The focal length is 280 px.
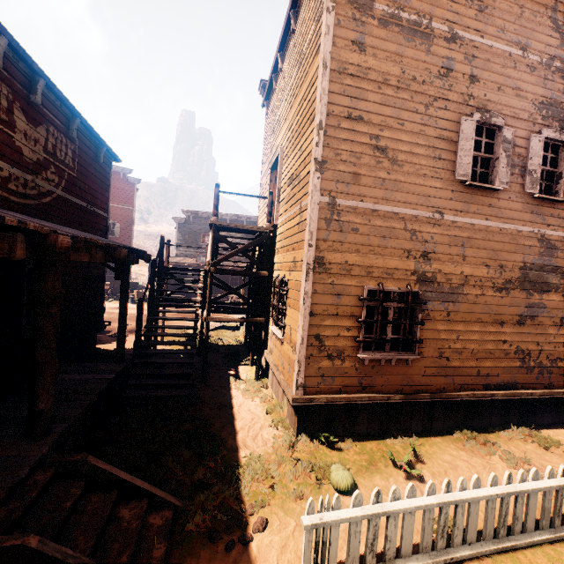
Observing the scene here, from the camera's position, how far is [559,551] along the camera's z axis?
3.78 metres

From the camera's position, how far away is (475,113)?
6.31 meters

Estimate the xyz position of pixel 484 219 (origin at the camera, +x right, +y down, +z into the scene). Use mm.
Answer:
(4707, -1446, 6562)

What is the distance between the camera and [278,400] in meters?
7.57

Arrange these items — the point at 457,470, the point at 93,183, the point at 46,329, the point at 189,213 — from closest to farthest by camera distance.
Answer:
1. the point at 46,329
2. the point at 457,470
3. the point at 93,183
4. the point at 189,213

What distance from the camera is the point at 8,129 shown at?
523cm

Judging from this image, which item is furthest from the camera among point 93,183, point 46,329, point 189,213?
point 189,213

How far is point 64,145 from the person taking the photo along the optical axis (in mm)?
7113

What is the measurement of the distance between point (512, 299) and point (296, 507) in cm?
670

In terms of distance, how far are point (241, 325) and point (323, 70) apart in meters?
12.8

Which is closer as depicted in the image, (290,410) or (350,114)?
(350,114)

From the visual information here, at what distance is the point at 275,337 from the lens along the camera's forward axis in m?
7.75

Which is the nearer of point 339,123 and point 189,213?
point 339,123

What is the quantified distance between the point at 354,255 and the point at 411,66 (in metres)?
4.20

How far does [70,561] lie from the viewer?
2.58 metres

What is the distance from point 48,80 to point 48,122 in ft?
2.88

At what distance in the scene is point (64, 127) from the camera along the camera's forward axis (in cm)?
706

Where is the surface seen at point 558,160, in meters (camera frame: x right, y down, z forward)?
(6.89, -3.02, 7.03)

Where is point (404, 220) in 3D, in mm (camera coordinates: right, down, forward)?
(2662, -1326, 6105)

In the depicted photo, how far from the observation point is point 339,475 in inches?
180

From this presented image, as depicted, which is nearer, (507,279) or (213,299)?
(507,279)

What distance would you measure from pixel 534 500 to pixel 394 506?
2338 mm

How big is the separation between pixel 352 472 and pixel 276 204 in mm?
6947
